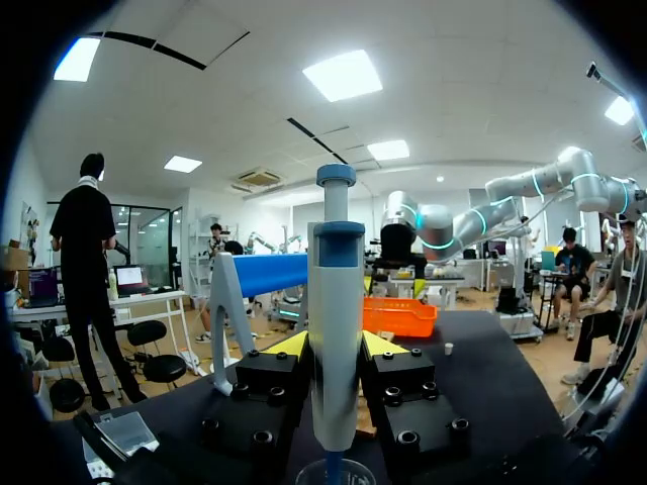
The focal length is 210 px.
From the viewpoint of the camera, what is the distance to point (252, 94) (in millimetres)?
1641

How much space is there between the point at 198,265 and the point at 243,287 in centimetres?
444.3

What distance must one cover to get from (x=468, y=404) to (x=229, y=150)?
3.614 metres

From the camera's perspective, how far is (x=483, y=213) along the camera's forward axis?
24.11 inches

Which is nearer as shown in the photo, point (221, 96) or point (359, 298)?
point (359, 298)

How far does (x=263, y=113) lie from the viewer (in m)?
2.027

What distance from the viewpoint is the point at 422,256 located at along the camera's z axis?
43.4cm

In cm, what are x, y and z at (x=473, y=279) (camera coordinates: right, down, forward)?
(339.9, 64.1, 440.0)

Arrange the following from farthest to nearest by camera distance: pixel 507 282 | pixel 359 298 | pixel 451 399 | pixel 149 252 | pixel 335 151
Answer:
pixel 149 252 > pixel 507 282 > pixel 335 151 > pixel 451 399 > pixel 359 298

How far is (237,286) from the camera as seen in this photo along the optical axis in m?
0.287

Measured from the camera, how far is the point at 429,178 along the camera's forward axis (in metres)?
4.106

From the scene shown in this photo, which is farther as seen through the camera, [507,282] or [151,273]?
[151,273]

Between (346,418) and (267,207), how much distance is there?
6355mm

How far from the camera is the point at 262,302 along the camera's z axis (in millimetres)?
4047

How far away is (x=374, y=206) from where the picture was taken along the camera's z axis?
5603mm

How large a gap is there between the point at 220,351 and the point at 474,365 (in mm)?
538

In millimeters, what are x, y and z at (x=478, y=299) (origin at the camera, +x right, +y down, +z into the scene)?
(2752, 885, 3339)

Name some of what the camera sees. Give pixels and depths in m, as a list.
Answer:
- pipette (335, 332): 0.083 m
